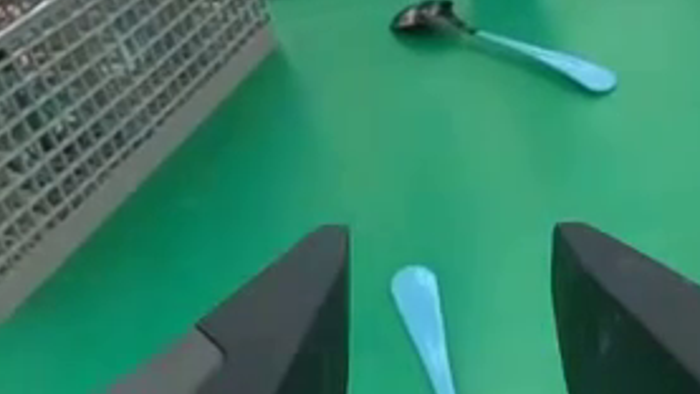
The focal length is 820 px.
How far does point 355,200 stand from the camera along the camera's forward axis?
1.467ft

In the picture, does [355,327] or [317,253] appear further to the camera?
[355,327]

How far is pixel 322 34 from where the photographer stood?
0.620 meters

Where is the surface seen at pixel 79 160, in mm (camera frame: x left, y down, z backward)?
(154, -22, -475)

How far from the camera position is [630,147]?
420 millimetres

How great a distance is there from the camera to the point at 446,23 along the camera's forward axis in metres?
0.566

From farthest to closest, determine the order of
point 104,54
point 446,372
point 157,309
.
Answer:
point 104,54 > point 157,309 > point 446,372

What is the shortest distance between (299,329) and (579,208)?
0.341 metres

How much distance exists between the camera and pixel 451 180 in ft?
1.440

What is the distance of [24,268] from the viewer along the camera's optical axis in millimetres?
454

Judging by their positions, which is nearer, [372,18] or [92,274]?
[92,274]

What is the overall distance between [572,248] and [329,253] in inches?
1.15

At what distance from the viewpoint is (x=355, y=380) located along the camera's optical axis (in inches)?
13.86

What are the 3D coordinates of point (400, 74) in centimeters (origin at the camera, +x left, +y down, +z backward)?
(-3.4, -8.2, -54.0)

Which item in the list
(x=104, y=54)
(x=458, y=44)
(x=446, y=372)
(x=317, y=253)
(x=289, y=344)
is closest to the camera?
(x=289, y=344)

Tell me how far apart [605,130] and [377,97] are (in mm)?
151

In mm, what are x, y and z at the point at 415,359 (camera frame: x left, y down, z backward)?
(-28, 68, -351)

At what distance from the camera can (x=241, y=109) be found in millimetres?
559

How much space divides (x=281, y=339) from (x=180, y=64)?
485 millimetres

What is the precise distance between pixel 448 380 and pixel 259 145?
0.761ft

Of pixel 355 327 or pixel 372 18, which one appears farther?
pixel 372 18

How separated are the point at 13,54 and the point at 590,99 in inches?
12.46

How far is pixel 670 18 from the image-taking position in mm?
507
